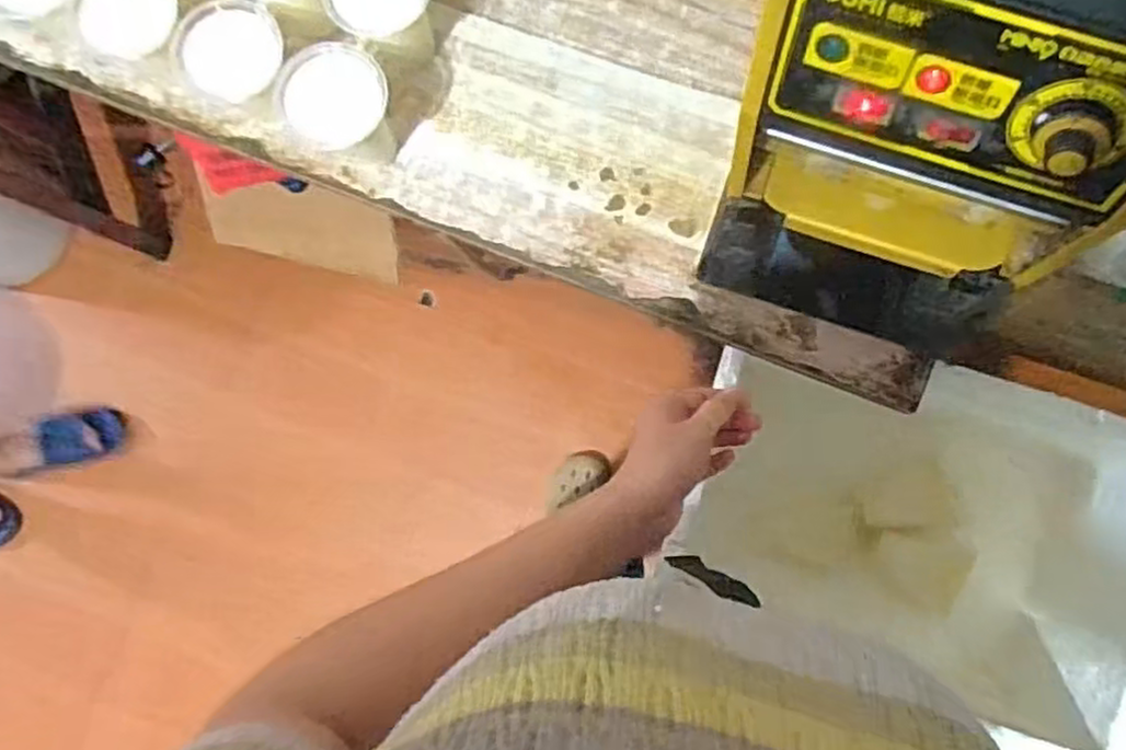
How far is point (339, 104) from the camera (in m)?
0.654
